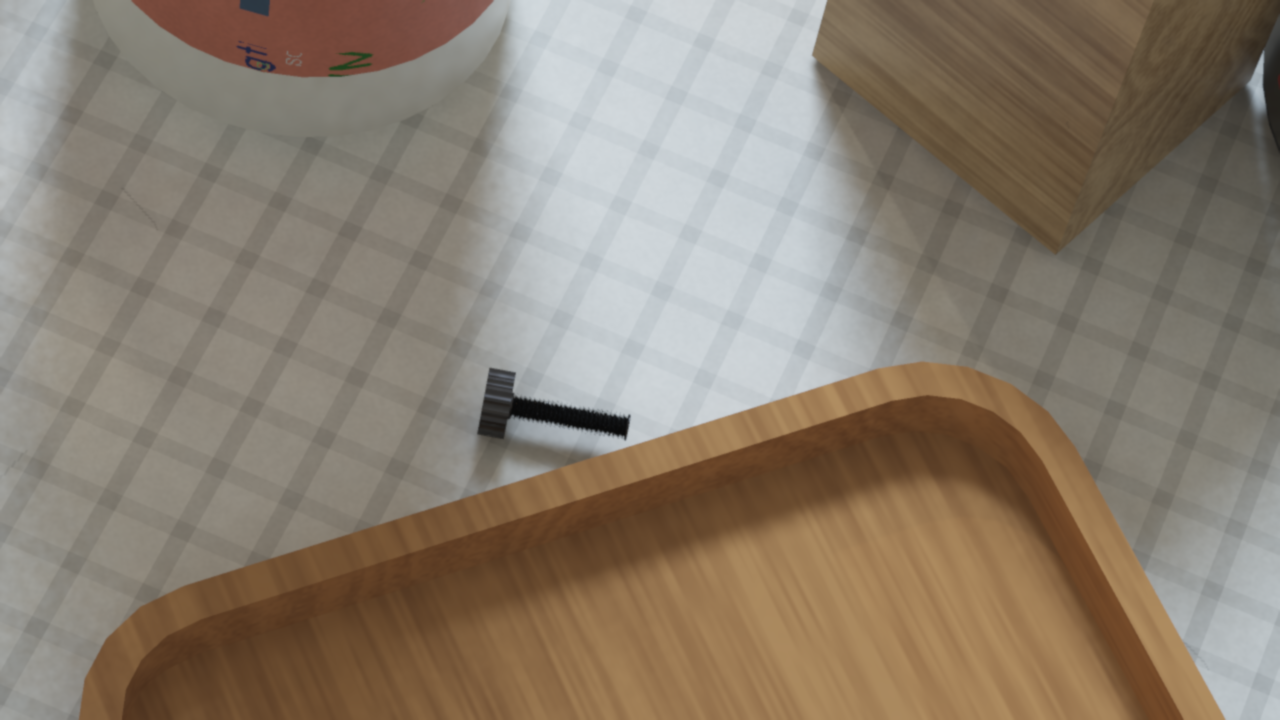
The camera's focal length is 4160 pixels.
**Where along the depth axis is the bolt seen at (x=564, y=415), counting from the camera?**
58.4 cm

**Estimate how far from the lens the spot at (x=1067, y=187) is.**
60.3 cm

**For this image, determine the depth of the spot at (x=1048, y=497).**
58.3 cm

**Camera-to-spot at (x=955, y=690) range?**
57.1 cm

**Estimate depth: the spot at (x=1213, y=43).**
60.4 cm

